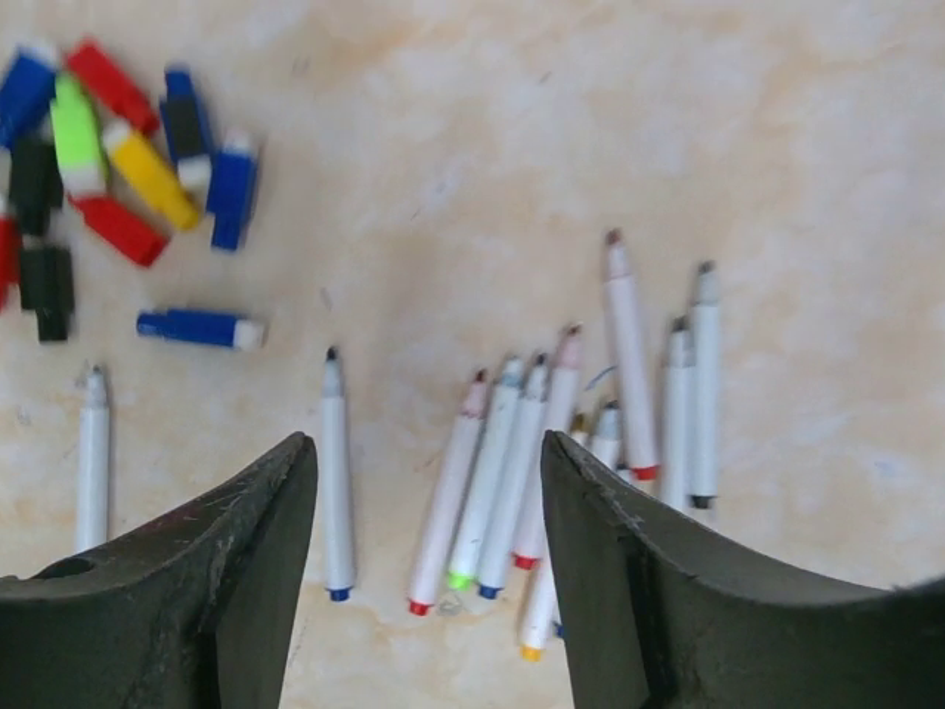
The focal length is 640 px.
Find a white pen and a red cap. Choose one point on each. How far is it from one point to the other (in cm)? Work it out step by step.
White pen: pixel (504, 402), depth ≈ 22.3 cm
Red cap: pixel (117, 225), depth ≈ 21.4 cm
Offset in the image plane ≈ 14.4 cm
Depth offset = 22.3 - 21.4 = 0.9 cm
Total distance = √(offset in the image plane² + depth offset²) = √(14.4² + 0.9²) = 14.4 cm
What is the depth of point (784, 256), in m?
0.230
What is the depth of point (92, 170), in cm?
20.8
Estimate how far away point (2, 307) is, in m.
0.220
